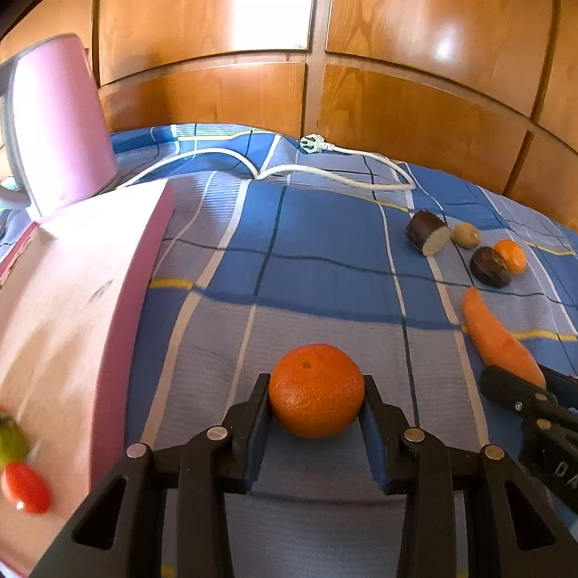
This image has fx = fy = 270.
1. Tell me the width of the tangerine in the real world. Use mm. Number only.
37
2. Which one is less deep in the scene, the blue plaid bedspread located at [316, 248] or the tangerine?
tangerine
